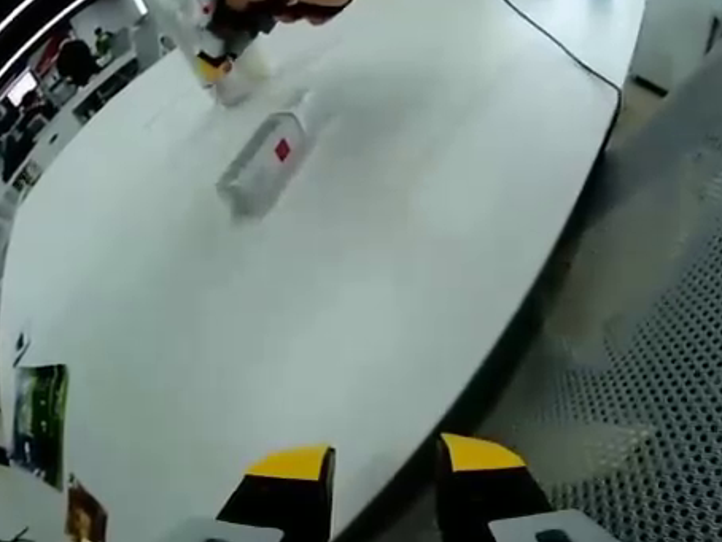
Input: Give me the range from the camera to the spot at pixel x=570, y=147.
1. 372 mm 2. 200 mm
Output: 2. 200 mm
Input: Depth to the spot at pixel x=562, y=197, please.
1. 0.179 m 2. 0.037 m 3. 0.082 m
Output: 1. 0.179 m
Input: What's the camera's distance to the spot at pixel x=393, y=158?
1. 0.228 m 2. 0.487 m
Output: 1. 0.228 m
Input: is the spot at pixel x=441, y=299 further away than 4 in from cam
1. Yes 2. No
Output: 1. Yes
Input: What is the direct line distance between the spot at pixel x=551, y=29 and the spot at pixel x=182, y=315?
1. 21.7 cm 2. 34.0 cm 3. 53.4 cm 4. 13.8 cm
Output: 3. 53.4 cm
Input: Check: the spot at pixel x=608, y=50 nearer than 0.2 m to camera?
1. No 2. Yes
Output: 1. No
